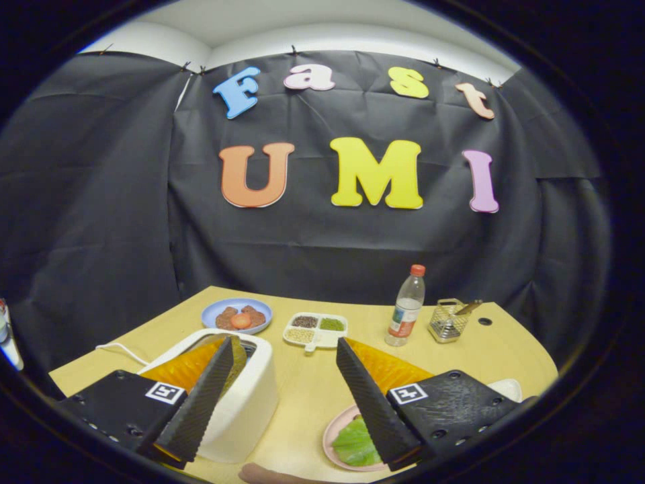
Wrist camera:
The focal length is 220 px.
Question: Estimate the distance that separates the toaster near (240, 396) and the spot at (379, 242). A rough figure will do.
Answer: ~0.74 m

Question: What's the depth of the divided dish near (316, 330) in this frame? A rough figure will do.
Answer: Roughly 0.52 m.

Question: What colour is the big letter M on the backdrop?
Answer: The big letter M is yellow.

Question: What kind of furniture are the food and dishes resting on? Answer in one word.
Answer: Table

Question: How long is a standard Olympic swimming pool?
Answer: 50 metres

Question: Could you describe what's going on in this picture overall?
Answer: A two-fingered gripper reaches over a light wooden table holding a white toaster-like appliance, plates of food, a divided dish, a plastic bottle and a small metal basket. Behind the table hangs a dark cloth decorated with colourful letters spelling "Fast UMI". The whole view is seen through a round, wide-angle lens.

